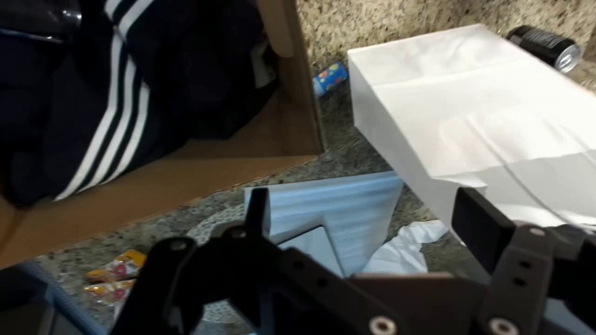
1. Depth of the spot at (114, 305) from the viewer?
roughly 0.620 meters
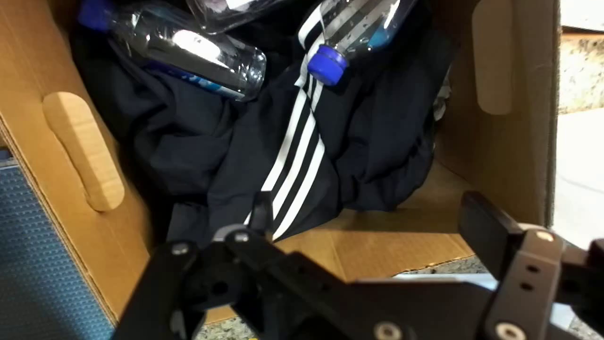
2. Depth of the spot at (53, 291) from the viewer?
roughly 1.538 meters
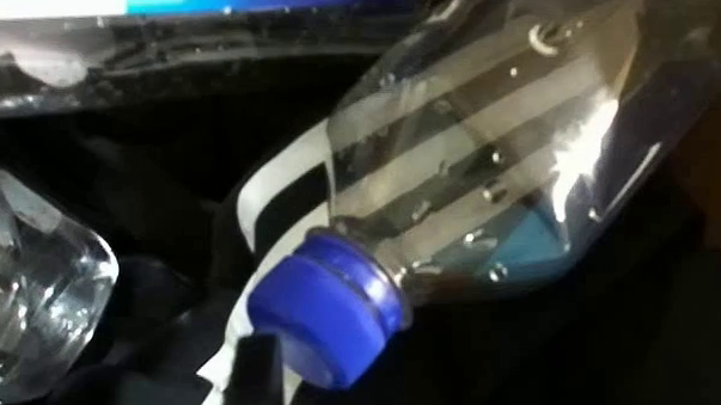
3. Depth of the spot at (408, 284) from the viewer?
roughly 0.191 meters
